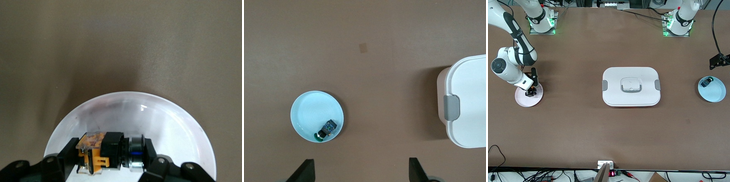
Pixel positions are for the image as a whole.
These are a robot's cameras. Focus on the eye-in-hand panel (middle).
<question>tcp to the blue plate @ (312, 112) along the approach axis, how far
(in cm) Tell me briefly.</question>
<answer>39.9 centimeters from the fingertips.</answer>
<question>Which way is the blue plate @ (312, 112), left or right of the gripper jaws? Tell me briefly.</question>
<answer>Going by the photo, left.</answer>
